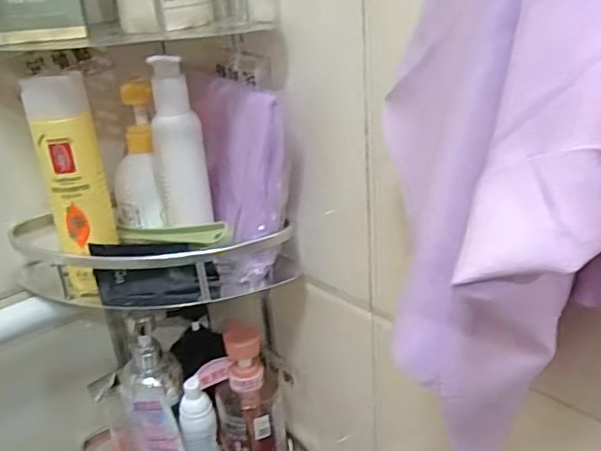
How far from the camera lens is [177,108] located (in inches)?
19.52

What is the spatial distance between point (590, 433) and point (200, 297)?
313 mm

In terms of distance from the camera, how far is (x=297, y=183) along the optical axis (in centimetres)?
52.1

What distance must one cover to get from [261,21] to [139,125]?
0.158 meters

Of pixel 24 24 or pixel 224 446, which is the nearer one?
pixel 24 24

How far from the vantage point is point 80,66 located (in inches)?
22.47

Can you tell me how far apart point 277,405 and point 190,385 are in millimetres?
98

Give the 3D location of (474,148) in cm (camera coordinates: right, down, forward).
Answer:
(7.5, -3.3, 25.2)

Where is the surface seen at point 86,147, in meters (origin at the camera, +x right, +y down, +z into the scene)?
(-0.183, -0.065, 0.483)

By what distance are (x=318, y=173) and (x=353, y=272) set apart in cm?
9.1

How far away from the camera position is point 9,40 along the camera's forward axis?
0.444 meters

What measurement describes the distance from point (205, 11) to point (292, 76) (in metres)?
0.090

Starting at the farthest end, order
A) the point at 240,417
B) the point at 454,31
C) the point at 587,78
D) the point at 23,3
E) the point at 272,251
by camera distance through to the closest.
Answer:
the point at 240,417
the point at 272,251
the point at 23,3
the point at 454,31
the point at 587,78

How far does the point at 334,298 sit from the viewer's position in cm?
53.7

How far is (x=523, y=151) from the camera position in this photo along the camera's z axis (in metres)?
0.225

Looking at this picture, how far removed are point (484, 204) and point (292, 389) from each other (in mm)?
477

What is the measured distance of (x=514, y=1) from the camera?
23.1 cm

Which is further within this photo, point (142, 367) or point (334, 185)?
point (142, 367)

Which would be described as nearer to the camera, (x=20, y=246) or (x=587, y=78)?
(x=587, y=78)

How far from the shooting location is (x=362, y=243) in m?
0.478

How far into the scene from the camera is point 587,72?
209 mm

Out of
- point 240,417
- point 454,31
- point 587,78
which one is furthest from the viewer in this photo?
point 240,417

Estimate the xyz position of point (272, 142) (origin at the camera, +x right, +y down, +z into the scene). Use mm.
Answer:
(-24, -68, 475)
